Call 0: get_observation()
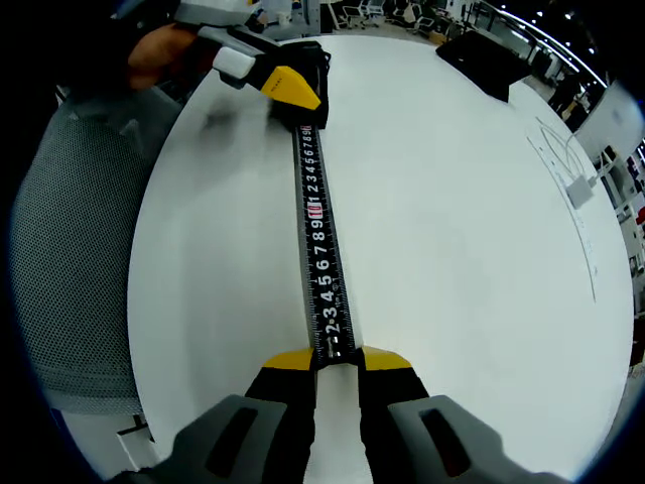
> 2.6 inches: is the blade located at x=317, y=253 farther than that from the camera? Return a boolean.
true
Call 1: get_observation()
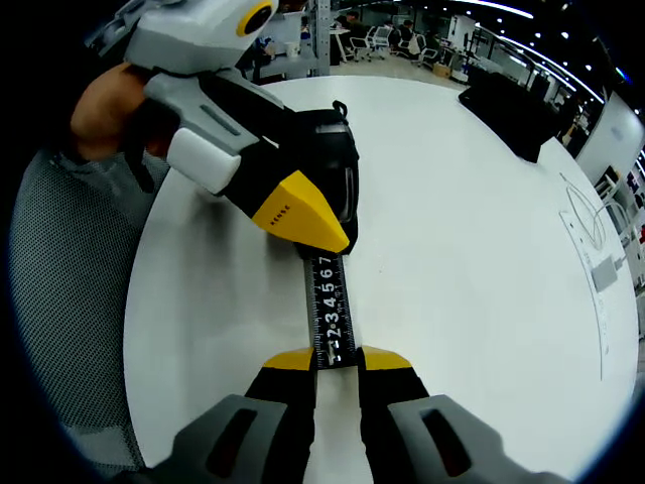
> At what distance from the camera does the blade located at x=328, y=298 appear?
5.1 inches, roughly.
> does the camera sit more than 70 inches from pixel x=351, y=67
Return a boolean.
true
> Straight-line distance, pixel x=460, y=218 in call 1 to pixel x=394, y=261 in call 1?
It's about 3.4 inches.
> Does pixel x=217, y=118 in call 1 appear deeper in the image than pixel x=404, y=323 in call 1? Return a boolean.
false
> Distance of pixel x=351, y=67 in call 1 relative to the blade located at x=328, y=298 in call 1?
About 155.3 inches apart.
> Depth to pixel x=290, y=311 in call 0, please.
The depth is 5.2 inches.
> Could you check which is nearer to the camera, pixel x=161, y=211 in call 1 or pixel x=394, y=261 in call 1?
Pixel x=394, y=261 in call 1, by the look of it.
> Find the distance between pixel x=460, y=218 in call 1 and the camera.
6.9 inches from the camera.
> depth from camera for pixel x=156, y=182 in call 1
It's about 8.4 inches away.
